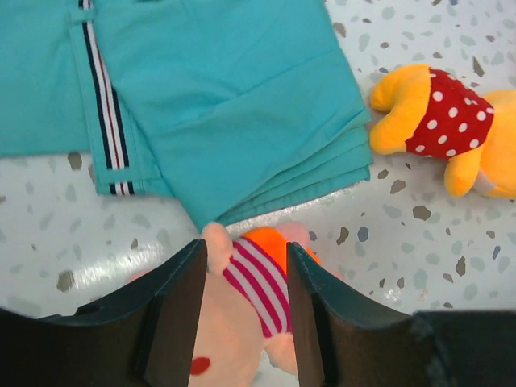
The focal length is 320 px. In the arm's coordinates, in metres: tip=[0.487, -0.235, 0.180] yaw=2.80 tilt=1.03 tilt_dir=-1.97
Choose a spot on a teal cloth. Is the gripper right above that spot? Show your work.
Teal cloth: pixel (243, 112)
Spot straight below the gripper: (237, 250)
Error right in the picture ≈ 0.002 m
Error up in the picture ≈ 0.119 m
Picture right, in the arm's axes = (cos(yaw), sin(yaw)) = (cos(2.80), sin(2.80)) = (-0.942, 0.335)
Picture up, in the arm's axes = (-sin(yaw), cos(yaw)) = (-0.335, -0.942)
Move = error right × picture right + error up × picture up = 0.002 × (-0.942, 0.335) + 0.119 × (-0.335, -0.942) = (-0.042, -0.111) m
New position = tip + move = (0.487, -0.235) + (-0.042, -0.111) = (0.445, -0.346) m
Distance to move = √((-0.042)² + (-0.111)²) = 0.119 m
Lined up (within 0.02 m)? 0.119 ≥ 0.02, so no
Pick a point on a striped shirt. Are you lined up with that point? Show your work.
Striped shirt: pixel (253, 273)
Spot straight below the gripper: (237, 250)
Error right in the picture ≈ 0.012 m
Error up in the picture ≈ -0.017 m
Picture right, in the arm's axes = (cos(yaw), sin(yaw)) = (cos(2.80), sin(2.80)) = (-0.942, 0.335)
Picture up, in the arm's axes = (-sin(yaw), cos(yaw)) = (-0.335, -0.942)
Move = error right × picture right + error up × picture up = 0.012 × (-0.942, 0.335) + (-0.017) × (-0.335, -0.942) = (-0.006, 0.020) m
New position = tip + move = (0.487, -0.235) + (-0.006, 0.020) = (0.481, -0.215) m
Distance to move = √((-0.006)² + 0.020²) = 0.021 m
Lined up (within 0.02 m)? 0.021 ≥ 0.02, so no
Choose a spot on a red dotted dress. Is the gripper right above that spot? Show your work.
Red dotted dress: pixel (454, 126)
Spot straight below the gripper: (237, 250)
Error right in the picture ≈ 0.190 m
Error up in the picture ≈ 0.109 m
Picture right, in the arm's axes = (cos(yaw), sin(yaw)) = (cos(2.80), sin(2.80)) = (-0.942, 0.335)
Picture up, in the arm's axes = (-sin(yaw), cos(yaw)) = (-0.335, -0.942)
Move = error right × picture right + error up × picture up = 0.190 × (-0.942, 0.335) + 0.109 × (-0.335, -0.942) = (-0.215, -0.039) m
New position = tip + move = (0.487, -0.235) + (-0.215, -0.039) = (0.272, -0.274) m
Distance to move = √((-0.215)² + (-0.039)²) = 0.219 m
Lined up (within 0.02 m)? 0.219 ≥ 0.02, so no
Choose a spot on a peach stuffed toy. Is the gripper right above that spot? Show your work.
Peach stuffed toy: pixel (438, 118)
Spot straight below the gripper: (237, 250)
Error right in the picture ≈ 0.172 m
Error up in the picture ≈ 0.114 m
Picture right, in the arm's axes = (cos(yaw), sin(yaw)) = (cos(2.80), sin(2.80)) = (-0.942, 0.335)
Picture up, in the arm's axes = (-sin(yaw), cos(yaw)) = (-0.335, -0.942)
Move = error right × picture right + error up × picture up = 0.172 × (-0.942, 0.335) + 0.114 × (-0.335, -0.942) = (-0.200, -0.050) m
New position = tip + move = (0.487, -0.235) + (-0.200, -0.050) = (0.287, -0.285) m
Distance to move = √((-0.200)² + (-0.050)²) = 0.206 m
Lined up (within 0.02 m)? 0.206 ≥ 0.02, so no
